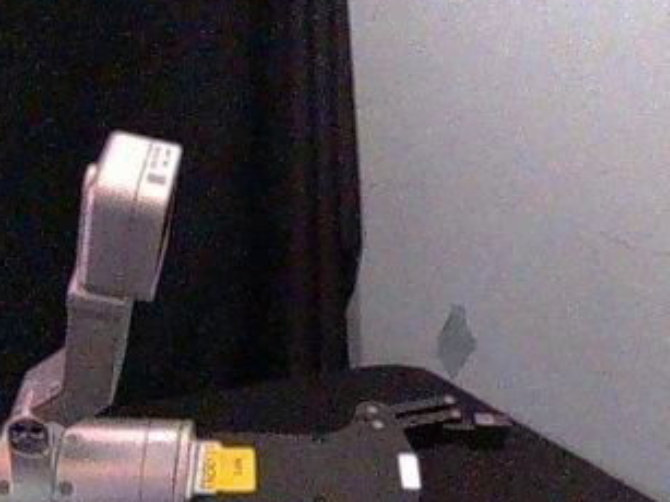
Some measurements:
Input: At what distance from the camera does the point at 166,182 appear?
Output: Approximately 28.1 centimetres.
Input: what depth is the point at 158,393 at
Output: Approximately 100.9 centimetres.
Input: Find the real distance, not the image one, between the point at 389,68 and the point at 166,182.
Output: Approximately 67.7 centimetres.
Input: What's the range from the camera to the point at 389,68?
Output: Approximately 92.7 centimetres.
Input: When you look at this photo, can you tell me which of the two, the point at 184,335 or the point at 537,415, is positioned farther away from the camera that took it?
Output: The point at 184,335.
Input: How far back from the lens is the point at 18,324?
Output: Approximately 94.2 centimetres.
